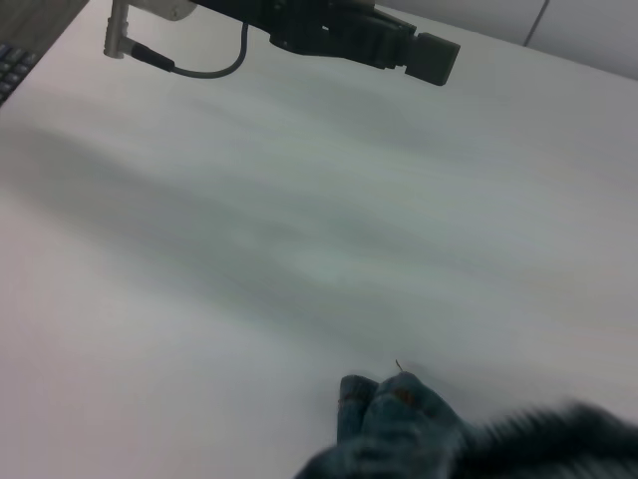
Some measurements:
Depth-wise, the spot at (270, 340) or the spot at (161, 156): which comes first? Answer in JSON.
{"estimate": "spot at (270, 340)"}
Which is nearer to the camera, would you say: the spot at (323, 89) or the spot at (392, 366)? Answer in JSON.
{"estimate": "spot at (392, 366)"}
Please identify which of the spot at (602, 366) and the spot at (277, 408) is nearest the camera. Answer in JSON.
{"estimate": "spot at (277, 408)"}
how far between the spot at (392, 366) and the spot at (74, 181)
I need it in mm. Answer in JSON.
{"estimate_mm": 231}
What is the direct line distance between the spot at (323, 89) and the spot at (277, 408) (mm)? Answer in JSON.
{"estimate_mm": 284}
From the camera, how far is the spot at (74, 181) (mm)? Answer in JSON.
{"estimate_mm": 388}
Distance between the spot at (161, 156) and the spot at (270, 340) please
I need it in mm. Answer in JSON.
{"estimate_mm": 160}
